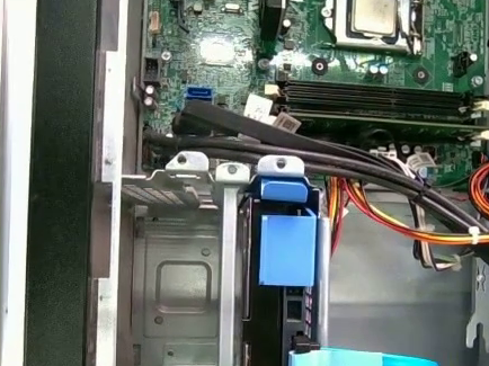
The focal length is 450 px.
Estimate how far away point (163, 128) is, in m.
0.297
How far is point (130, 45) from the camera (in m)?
0.273
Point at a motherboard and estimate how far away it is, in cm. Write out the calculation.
Position in the image: (359, 48)
Opposite edges: (142, 69), (485, 69)
Size in the image = 485 - 142 = 343 px
True size ≈ 24.5 cm
Depth = focal length · true size / size in the image = 450 · 24.5 / 343 = 32.1 cm
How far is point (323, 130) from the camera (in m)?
0.296
